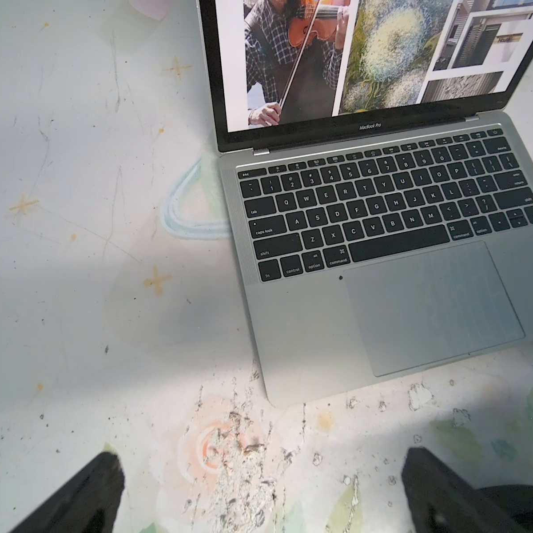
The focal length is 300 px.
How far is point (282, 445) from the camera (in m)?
0.225
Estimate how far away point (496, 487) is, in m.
0.227
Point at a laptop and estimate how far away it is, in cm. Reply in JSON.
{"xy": [410, 260], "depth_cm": 26.4}
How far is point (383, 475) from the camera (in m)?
0.224
